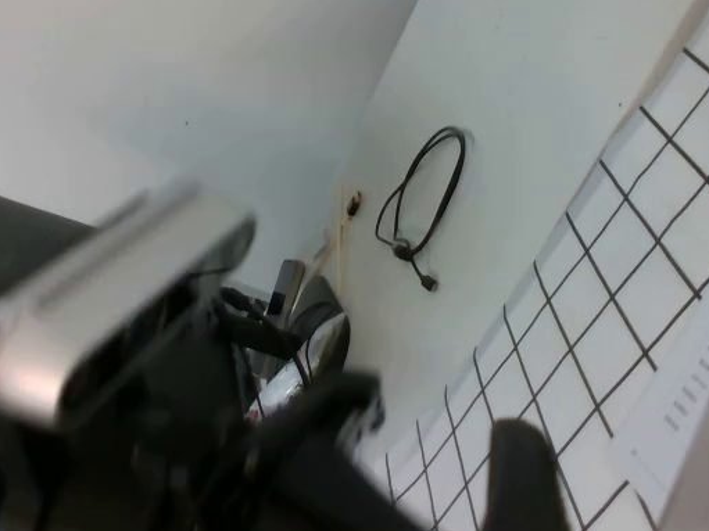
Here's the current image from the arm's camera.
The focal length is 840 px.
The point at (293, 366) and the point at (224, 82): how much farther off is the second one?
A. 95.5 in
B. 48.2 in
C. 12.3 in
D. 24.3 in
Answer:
C
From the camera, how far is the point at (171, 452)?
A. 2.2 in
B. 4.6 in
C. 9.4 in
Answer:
C
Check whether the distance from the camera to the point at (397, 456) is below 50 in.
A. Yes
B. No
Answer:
A
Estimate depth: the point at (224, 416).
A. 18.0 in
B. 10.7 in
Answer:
B
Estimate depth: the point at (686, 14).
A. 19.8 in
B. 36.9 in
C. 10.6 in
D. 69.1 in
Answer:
A
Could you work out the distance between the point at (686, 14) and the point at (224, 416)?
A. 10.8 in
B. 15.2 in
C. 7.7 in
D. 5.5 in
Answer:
B
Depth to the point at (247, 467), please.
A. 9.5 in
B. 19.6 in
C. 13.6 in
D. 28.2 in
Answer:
A
